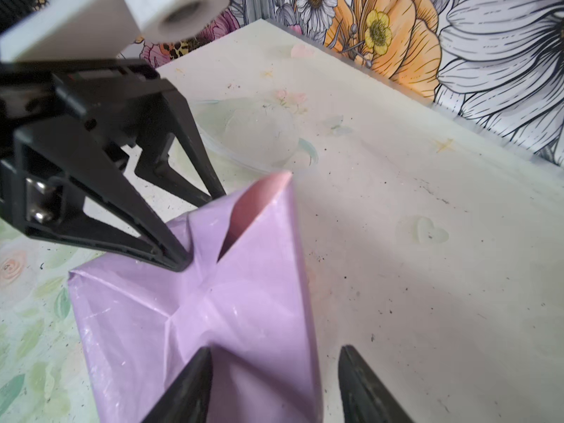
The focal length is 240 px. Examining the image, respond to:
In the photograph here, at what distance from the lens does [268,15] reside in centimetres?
65.1

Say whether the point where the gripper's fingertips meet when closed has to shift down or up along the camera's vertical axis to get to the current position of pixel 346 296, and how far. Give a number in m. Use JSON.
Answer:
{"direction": "down", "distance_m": 0.028}

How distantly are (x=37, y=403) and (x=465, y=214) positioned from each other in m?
0.487

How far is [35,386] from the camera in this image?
22.0cm

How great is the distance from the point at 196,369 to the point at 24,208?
4.14 inches

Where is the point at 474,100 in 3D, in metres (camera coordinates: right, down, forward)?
(0.285, -0.153, 0.369)

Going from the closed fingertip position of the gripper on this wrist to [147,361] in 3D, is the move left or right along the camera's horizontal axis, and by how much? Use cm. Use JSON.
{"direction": "left", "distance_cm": 6.1}

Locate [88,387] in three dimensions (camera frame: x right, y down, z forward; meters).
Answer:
(-0.189, 0.160, 0.217)

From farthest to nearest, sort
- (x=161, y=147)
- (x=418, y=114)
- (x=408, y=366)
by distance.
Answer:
(x=418, y=114) > (x=408, y=366) > (x=161, y=147)

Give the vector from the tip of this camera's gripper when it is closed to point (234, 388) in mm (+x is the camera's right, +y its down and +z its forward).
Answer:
(-14, 7, -6)

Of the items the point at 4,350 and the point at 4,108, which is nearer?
the point at 4,108

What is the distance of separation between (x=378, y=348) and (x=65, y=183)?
25.3 cm

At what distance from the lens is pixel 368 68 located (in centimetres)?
48.6

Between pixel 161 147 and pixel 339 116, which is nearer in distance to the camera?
pixel 161 147

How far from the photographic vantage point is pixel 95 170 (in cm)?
10.0

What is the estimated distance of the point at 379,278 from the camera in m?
0.251

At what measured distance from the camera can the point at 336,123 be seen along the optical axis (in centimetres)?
38.4

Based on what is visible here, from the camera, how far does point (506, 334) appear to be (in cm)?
21.7

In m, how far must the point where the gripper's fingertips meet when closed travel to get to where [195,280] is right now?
0.058

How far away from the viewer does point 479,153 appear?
0.329 m

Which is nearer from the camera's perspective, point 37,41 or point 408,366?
point 37,41

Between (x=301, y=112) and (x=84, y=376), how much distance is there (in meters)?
0.423

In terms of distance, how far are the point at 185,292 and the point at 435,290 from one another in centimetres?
24.1

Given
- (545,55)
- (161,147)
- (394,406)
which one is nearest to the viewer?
(394,406)

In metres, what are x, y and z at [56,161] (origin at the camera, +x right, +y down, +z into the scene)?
(-0.088, -0.018, 0.090)

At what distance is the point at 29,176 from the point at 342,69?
1.592ft

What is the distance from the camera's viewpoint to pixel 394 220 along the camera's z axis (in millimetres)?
286
